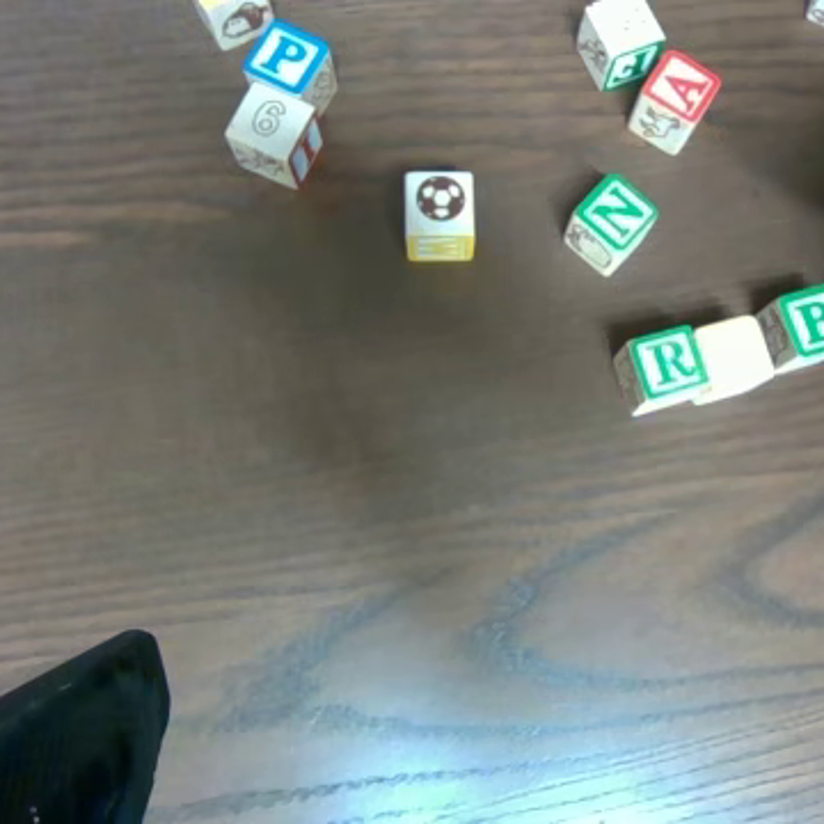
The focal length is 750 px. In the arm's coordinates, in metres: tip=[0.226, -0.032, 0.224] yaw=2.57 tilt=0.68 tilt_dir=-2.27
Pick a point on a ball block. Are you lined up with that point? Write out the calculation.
Ball block: pixel (273, 136)
Going straight down, the gripper lands at: (458, 608)
Offset right in the picture ≈ -0.087 m
Offset up in the picture ≈ 0.200 m
Picture right, in the arm's axes = (cos(yaw), sin(yaw)) = (cos(2.57), sin(2.57)) = (-0.841, 0.541)
Picture up, in the arm's axes = (-sin(yaw), cos(yaw)) = (-0.541, -0.841)
Move = offset right × picture right + offset up × picture up = -0.087 × (-0.841, 0.541) + 0.200 × (-0.541, -0.841) = (-0.035, -0.215) m
Goal = tip + move = (0.226, -0.032) + (-0.035, -0.215) = (0.191, -0.247) m
Length of the move = √((-0.035)² + (-0.215)²) = 0.218 m
Lined up (within 0.02 m)? 0.218 ≥ 0.02, so no
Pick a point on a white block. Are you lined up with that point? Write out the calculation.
White block: pixel (731, 339)
Going straight down, the gripper lands at: (458, 608)
Offset right in the picture ≈ 0.115 m
Offset up in the picture ≈ 0.117 m
Picture right, in the arm's axes = (cos(yaw), sin(yaw)) = (cos(2.57), sin(2.57)) = (-0.841, 0.541)
Picture up, in the arm's axes = (-sin(yaw), cos(yaw)) = (-0.541, -0.841)
Move = offset right × picture right + offset up × picture up = 0.115 × (-0.841, 0.541) + 0.117 × (-0.541, -0.841) = (-0.160, -0.036) m
Goal = tip + move = (0.226, -0.032) + (-0.160, -0.036) = (0.066, -0.068) m
Length of the move = √((-0.160)² + (-0.036)²) = 0.164 m
Lined up (within 0.02 m)? 0.164 ≥ 0.02, so no
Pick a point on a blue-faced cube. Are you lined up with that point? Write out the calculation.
Blue-faced cube: pixel (289, 65)
Going straight down, the gripper lands at: (458, 608)
Offset right in the picture ≈ -0.082 m
Offset up in the picture ≈ 0.235 m
Picture right, in the arm's axes = (cos(yaw), sin(yaw)) = (cos(2.57), sin(2.57)) = (-0.841, 0.541)
Picture up, in the arm's axes = (-sin(yaw), cos(yaw)) = (-0.541, -0.841)
Move = offset right × picture right + offset up × picture up = -0.082 × (-0.841, 0.541) + 0.235 × (-0.541, -0.841) = (-0.058, -0.242) m
Goal = tip + move = (0.226, -0.032) + (-0.058, -0.242) = (0.168, -0.274) m
Length of the move = √((-0.058)² + (-0.242)²) = 0.249 m
Lined up (within 0.02 m)? 0.249 ≥ 0.02, so no
